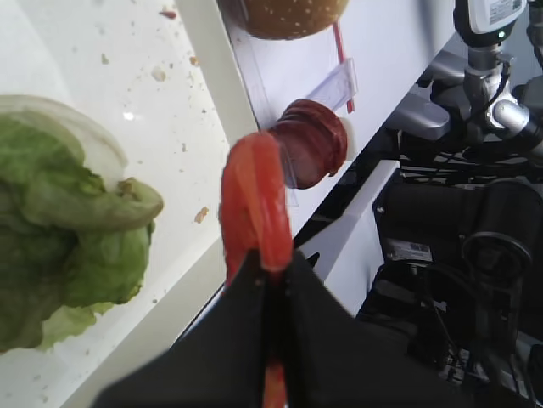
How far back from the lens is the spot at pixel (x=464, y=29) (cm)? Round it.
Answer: About 53 centimetres.
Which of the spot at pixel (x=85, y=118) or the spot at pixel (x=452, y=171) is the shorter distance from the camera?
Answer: The spot at pixel (x=85, y=118).
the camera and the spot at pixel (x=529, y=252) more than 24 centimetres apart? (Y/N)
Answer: Y.
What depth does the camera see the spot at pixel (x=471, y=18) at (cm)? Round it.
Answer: About 50 centimetres.
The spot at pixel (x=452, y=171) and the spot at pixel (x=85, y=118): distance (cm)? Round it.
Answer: About 92 centimetres.
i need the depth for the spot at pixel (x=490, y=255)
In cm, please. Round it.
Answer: About 41 centimetres.
